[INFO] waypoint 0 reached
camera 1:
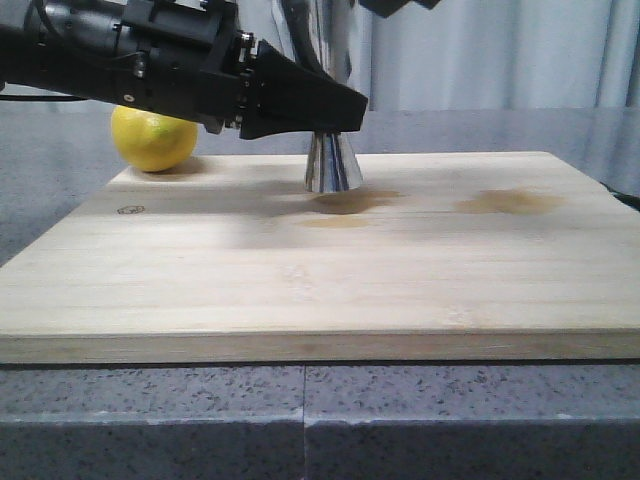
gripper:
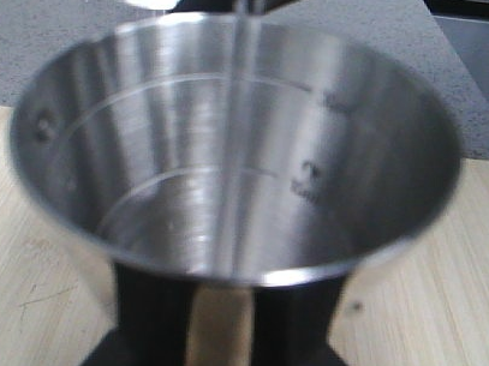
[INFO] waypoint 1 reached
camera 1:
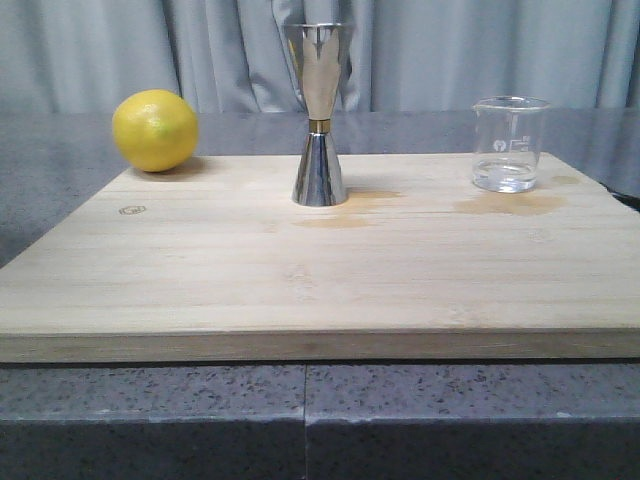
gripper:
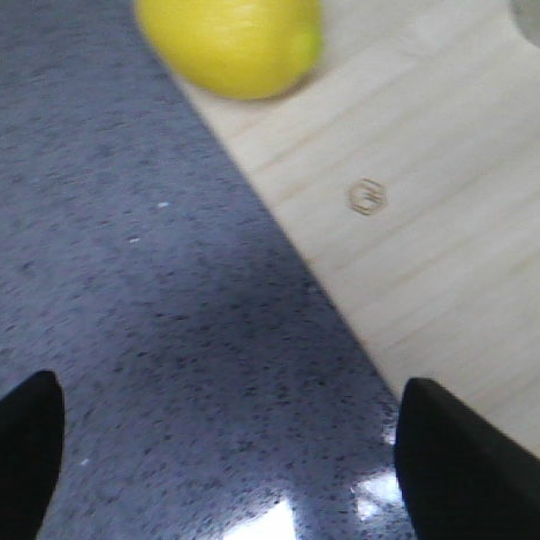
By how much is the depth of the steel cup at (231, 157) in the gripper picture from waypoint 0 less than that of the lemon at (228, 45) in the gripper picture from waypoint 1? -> 0.140 meters
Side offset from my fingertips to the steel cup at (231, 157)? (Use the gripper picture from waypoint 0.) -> 0.003 meters right
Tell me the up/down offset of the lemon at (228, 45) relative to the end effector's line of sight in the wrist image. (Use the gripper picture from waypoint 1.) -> 0.070 meters up
